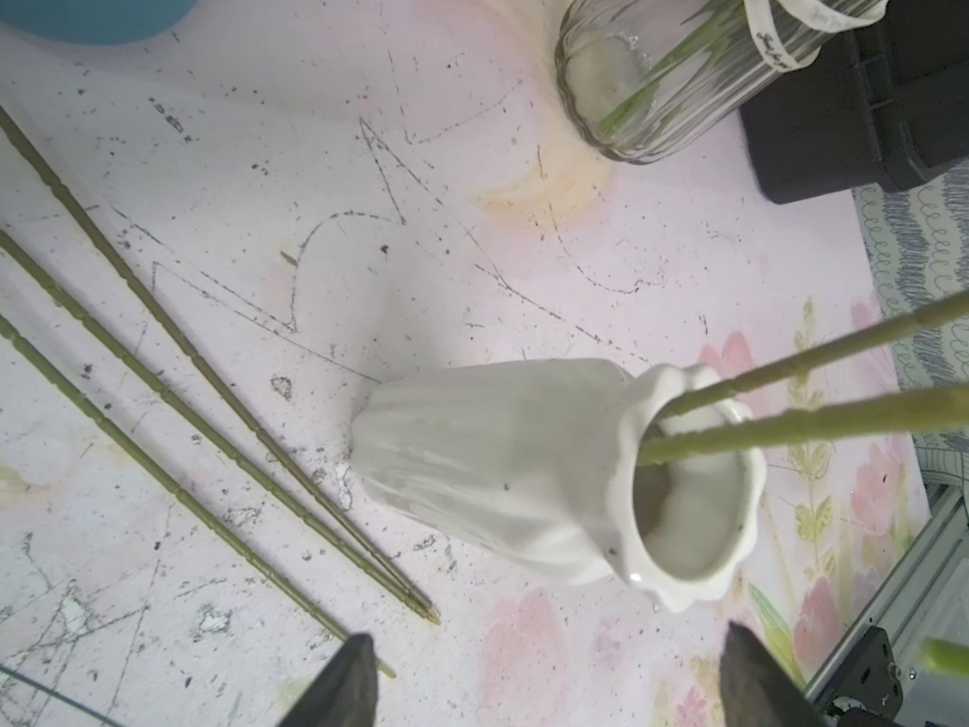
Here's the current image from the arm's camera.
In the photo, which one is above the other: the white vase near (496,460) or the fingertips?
The white vase near (496,460) appears above the fingertips in the photo.
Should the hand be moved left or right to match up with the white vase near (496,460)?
Left, as far as I can tell.
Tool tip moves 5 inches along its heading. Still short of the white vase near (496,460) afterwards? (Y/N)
N
